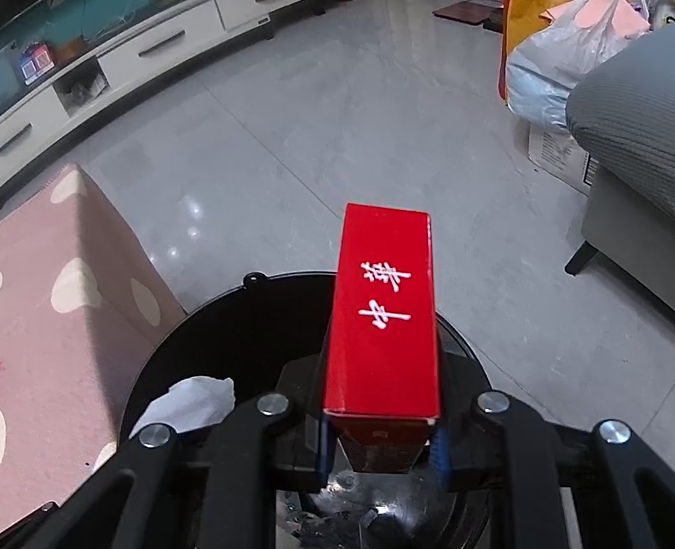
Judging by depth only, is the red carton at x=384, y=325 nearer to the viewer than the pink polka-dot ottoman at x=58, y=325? yes
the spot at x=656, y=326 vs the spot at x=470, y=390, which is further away the spot at x=656, y=326
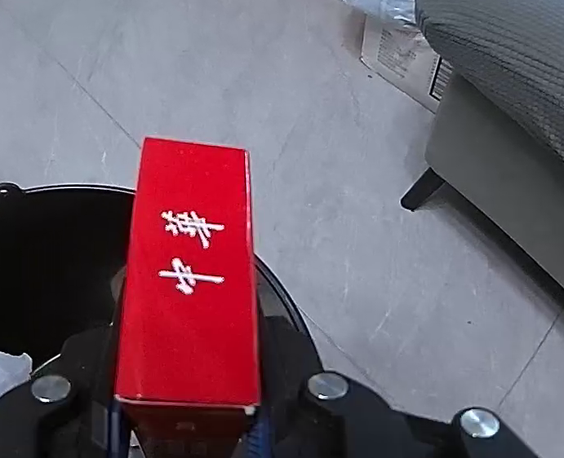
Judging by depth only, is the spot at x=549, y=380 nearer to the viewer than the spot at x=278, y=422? no
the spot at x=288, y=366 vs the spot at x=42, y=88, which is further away the spot at x=42, y=88
